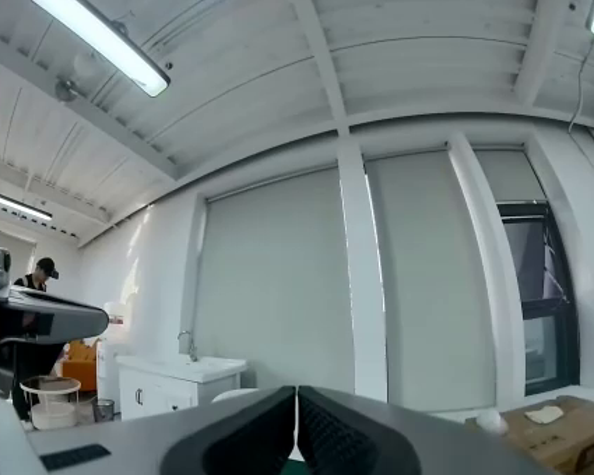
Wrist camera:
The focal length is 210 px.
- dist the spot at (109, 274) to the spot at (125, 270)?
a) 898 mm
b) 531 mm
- b)
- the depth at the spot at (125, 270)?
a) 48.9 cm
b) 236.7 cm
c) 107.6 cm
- b)
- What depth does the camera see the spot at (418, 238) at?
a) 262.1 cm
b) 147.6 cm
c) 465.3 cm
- b)
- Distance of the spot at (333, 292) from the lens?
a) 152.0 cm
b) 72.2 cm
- a)
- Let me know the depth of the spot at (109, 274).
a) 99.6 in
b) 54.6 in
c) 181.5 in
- a)
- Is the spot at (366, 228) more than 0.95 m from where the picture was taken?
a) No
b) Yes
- b)
